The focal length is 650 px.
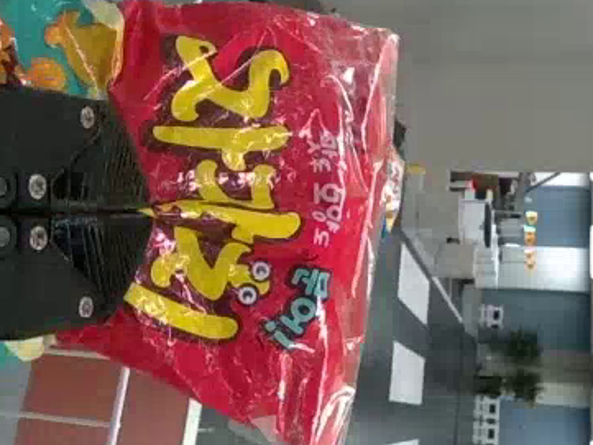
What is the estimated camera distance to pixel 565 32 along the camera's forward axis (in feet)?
4.75

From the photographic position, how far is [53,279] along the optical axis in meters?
0.14

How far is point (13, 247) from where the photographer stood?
13.1 centimetres

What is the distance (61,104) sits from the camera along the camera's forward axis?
0.14 m

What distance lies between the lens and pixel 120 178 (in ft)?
0.56

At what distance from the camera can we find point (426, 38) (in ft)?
5.14

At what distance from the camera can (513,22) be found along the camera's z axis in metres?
1.48
